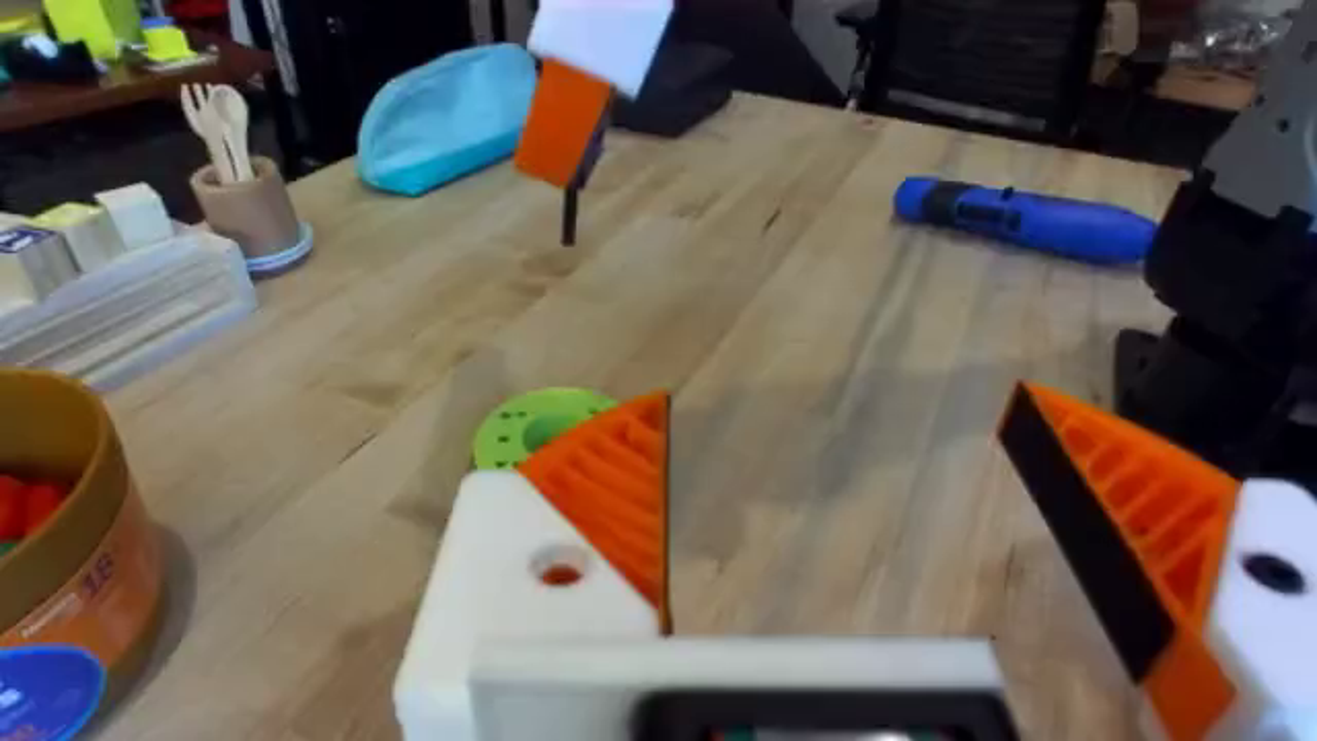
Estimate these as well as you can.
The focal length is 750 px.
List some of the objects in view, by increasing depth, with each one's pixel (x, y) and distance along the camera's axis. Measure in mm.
1. orange plastic tub: [81, 597]; 258 mm
2. green plastic disc: [521, 425]; 406 mm
3. small white box: [91, 235]; 455 mm
4. small white box: [136, 210]; 476 mm
5. brown cup: [258, 215]; 541 mm
6. blue round coaster: [268, 264]; 551 mm
7. wooden fork: [196, 106]; 552 mm
8. light blue pouch: [457, 114]; 703 mm
9. black office chair: [1021, 68]; 1568 mm

